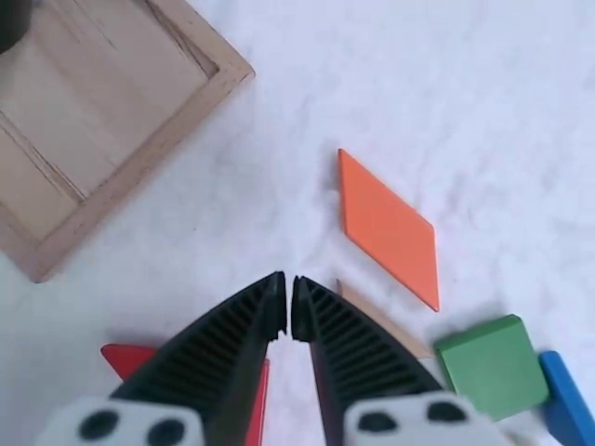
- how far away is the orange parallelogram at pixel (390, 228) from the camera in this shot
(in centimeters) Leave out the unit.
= 16.6
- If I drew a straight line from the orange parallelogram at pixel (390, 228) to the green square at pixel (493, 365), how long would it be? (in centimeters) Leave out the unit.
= 6.7
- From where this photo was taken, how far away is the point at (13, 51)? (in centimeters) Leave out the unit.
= 17.1
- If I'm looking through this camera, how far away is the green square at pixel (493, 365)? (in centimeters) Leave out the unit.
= 16.5
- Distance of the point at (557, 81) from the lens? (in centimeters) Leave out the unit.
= 17.3
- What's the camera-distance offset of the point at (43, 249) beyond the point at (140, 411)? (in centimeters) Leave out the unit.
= 9.9
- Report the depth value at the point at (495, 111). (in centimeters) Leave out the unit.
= 17.3
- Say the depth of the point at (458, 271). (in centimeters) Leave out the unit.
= 17.4
